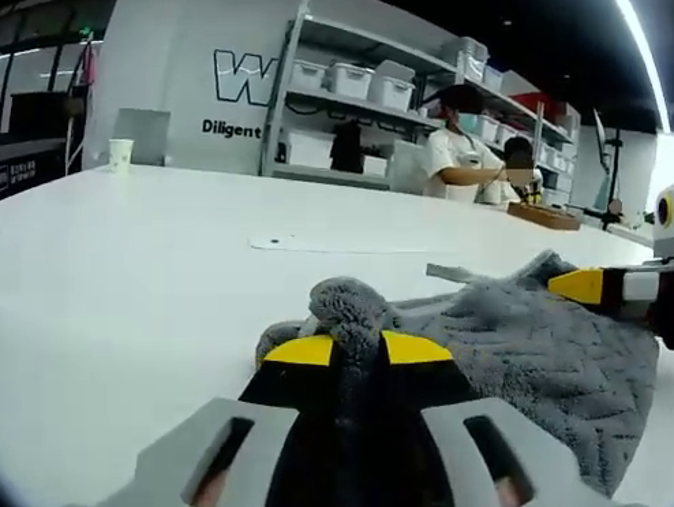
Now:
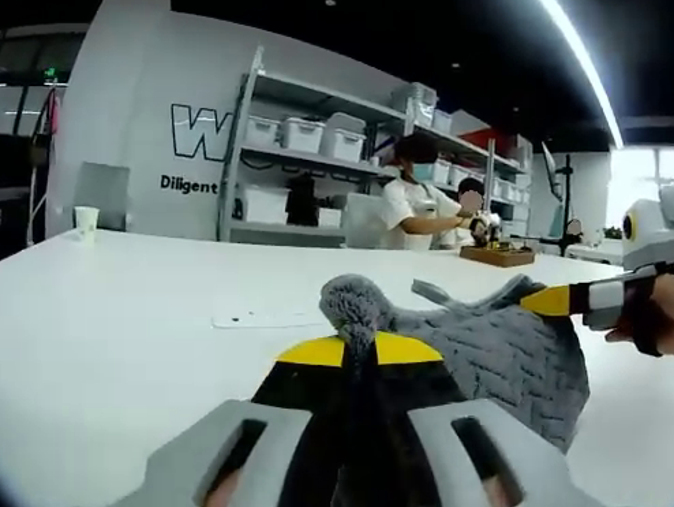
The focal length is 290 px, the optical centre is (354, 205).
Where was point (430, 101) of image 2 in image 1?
[481, 57]
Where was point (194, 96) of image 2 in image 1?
[238, 42]
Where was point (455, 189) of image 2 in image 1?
[501, 148]
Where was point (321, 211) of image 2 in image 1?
[366, 158]
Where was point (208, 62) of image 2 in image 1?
[252, 9]
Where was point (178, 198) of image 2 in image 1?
[220, 142]
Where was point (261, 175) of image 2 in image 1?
[306, 120]
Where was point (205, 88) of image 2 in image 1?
[249, 33]
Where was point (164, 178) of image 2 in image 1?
[206, 122]
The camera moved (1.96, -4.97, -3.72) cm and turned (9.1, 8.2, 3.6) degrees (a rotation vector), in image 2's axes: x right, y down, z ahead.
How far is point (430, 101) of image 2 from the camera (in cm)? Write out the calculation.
Match in image 1: (481, 57)
Lens distortion: too large to triangulate
Depth ≈ 285.8 cm
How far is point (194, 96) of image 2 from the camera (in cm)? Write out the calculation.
Match in image 1: (238, 42)
Lens distortion: too large to triangulate
Depth ≈ 215.3 cm
